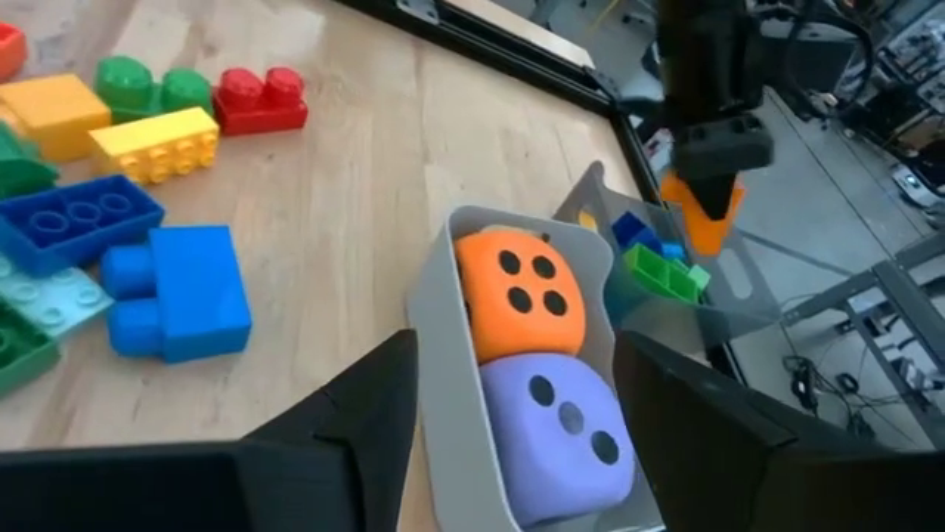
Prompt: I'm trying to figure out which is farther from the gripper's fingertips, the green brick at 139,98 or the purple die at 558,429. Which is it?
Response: the green brick

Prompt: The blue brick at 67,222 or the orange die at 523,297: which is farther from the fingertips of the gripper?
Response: the blue brick

